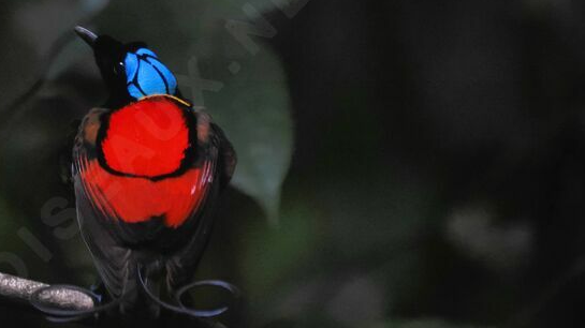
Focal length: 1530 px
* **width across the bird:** 54 millimetres.
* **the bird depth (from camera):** 531 millimetres.
